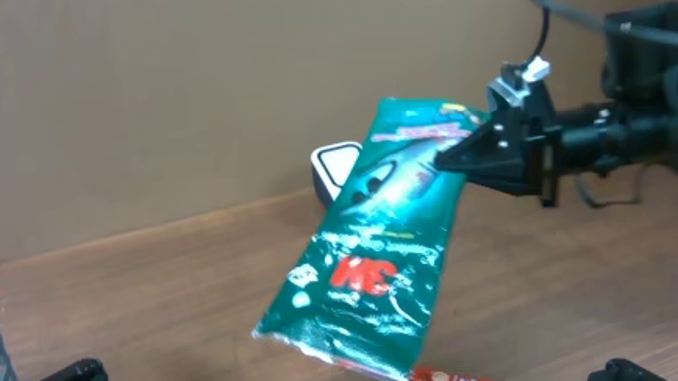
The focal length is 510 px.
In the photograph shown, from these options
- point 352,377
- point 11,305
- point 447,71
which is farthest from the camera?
point 447,71

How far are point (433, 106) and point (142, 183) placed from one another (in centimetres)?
45.3

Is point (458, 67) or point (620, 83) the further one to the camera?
point (458, 67)

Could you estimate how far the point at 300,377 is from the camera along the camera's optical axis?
51.7cm

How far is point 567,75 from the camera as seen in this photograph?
3.181 feet

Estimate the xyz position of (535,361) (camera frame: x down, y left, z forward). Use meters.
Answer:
(0.178, -0.205, 0.513)

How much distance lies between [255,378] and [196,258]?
234 millimetres

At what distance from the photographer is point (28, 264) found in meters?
0.711

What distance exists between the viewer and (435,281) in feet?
1.259

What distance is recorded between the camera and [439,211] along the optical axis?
418 millimetres

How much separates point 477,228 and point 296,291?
0.397 metres

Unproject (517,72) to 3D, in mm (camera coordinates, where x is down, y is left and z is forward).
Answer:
(-106, -162, 455)

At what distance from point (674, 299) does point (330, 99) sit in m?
0.538

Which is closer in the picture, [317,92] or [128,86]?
[128,86]

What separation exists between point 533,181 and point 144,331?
455 mm

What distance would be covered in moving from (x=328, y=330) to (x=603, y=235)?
1.627 feet

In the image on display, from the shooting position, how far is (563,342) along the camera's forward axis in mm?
534

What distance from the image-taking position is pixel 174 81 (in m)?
0.698

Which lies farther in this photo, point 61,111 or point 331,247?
point 61,111

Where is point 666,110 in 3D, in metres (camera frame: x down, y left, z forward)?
(-0.062, -0.252, 0.380)

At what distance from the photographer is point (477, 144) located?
1.451ft

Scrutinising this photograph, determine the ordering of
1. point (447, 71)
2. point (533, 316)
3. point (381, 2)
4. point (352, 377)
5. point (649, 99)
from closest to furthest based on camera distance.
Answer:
point (649, 99) < point (352, 377) < point (533, 316) < point (381, 2) < point (447, 71)

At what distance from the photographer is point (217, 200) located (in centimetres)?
80.6
